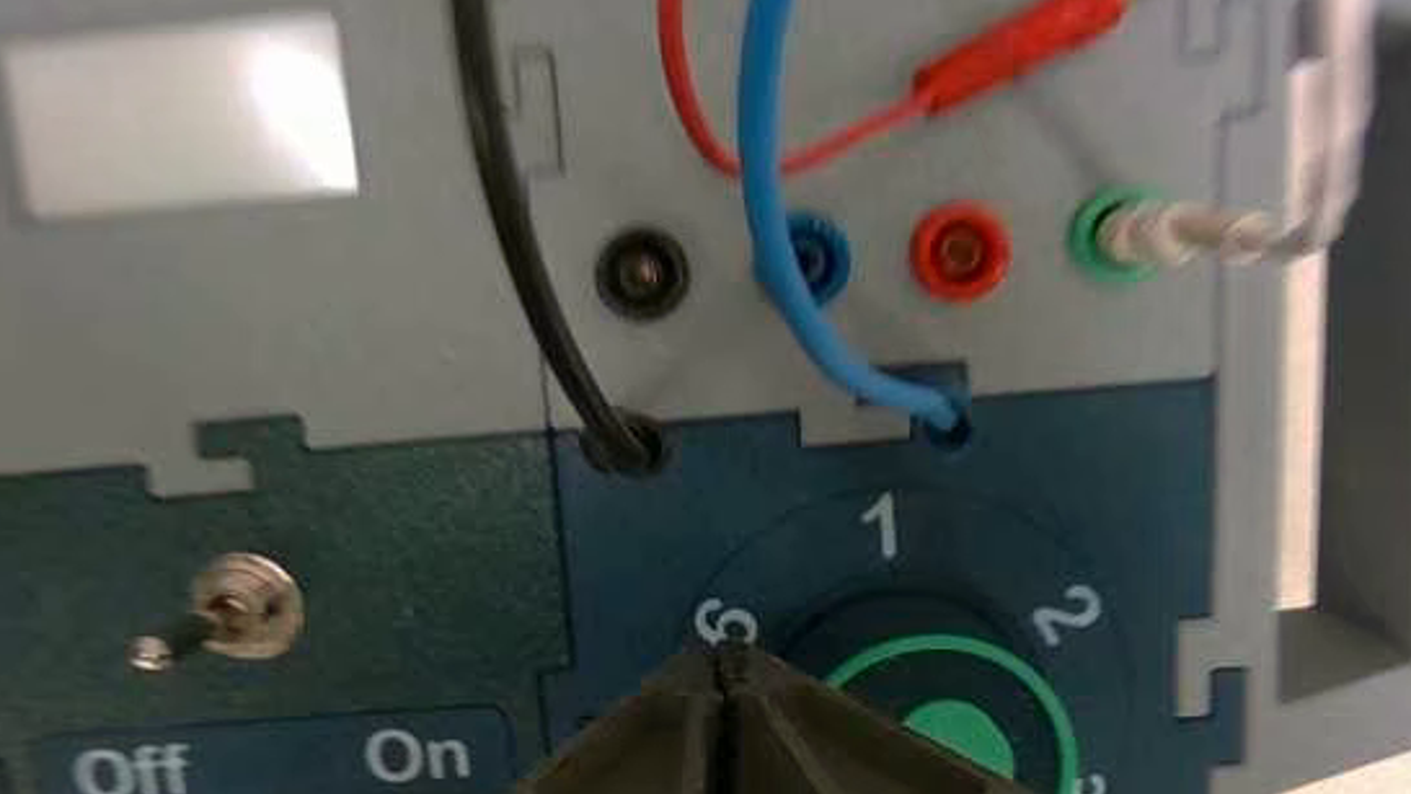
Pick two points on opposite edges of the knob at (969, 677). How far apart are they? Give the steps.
True span ≈ 3.8 cm
Edge pixels: (834, 602), (1073, 735)
Apparent span = sqrt((1073 - 834)^2 + (735 - 602)^2) = 274 px
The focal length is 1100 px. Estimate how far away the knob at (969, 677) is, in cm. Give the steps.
Distance from the camera = focal length * true span / apparent span = 1100 * 3.8 / 274 = 15.3 cm
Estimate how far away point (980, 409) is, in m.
0.164
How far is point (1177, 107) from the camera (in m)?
0.155
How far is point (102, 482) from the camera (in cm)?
16.8
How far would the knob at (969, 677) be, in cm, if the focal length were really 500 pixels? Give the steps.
Distance from the camera = focal length * true span / apparent span = 500 * 3.8 / 274 = 6.9 cm
